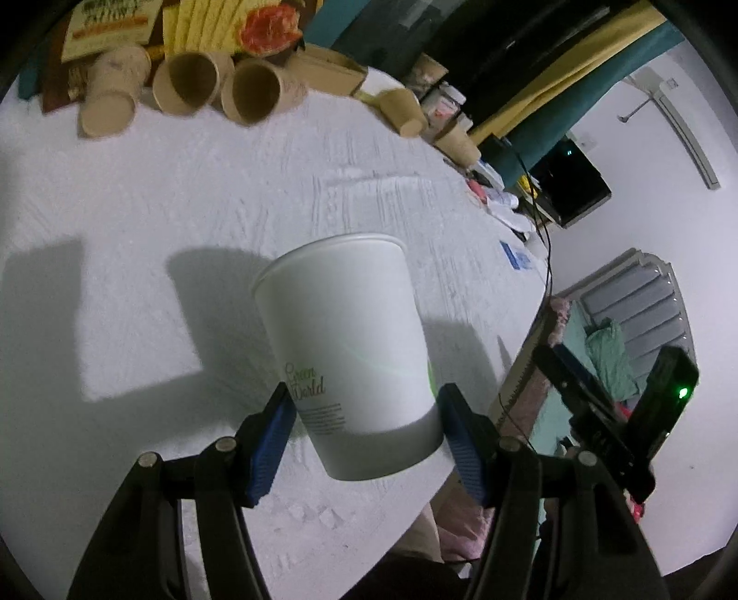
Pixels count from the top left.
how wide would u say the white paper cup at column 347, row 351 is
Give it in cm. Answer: Approx. 5.6 centimetres.
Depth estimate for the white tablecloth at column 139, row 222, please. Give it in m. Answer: Approx. 0.131 metres.
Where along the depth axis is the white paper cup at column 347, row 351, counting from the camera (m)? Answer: Approx. 0.089 metres.
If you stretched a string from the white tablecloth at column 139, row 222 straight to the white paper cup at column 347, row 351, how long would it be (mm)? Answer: Approx. 163 millimetres.
